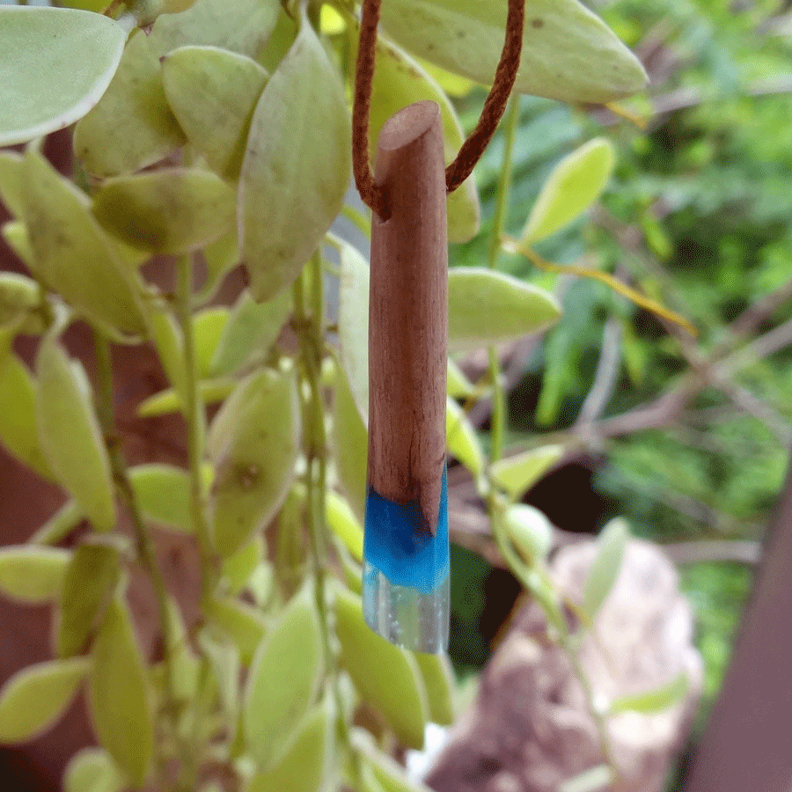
[request] Estimate the real-world distance between the blue resin section at (407, 542) and the driftwood pendant at (407, 387).
a: 18 mm b: 33 mm c: 62 mm d: 113 mm
[reply] a
[request] What's the z-distance of the driftwood pendant from the camera?
a: 206 mm b: 406 mm c: 104 mm
[reply] c
[request] How far is the blue resin section from me, looking through this camera?
a: 710 mm b: 208 mm c: 385 mm d: 113 mm
[reply] d
[request] Can you estimate how far the green leaf at (294, 166) is from point (423, 71) in mm? No need to be exact.
[reply] 20 mm.
[request] How far does the camera sit from the green leaf at (294, 166)?
a: 536 mm b: 246 mm c: 1169 mm d: 113 mm
[reply] d
